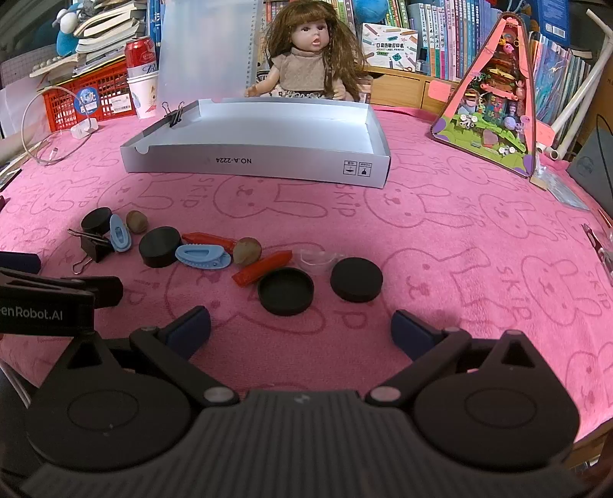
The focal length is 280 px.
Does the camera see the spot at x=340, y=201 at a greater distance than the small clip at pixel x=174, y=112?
no

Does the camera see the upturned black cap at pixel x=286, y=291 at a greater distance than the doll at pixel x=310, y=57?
no

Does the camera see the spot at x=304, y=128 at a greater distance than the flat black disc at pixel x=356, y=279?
yes

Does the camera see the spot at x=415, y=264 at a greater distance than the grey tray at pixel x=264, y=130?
no

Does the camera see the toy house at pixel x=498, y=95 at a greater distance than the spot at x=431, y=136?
no

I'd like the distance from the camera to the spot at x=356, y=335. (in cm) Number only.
15.4

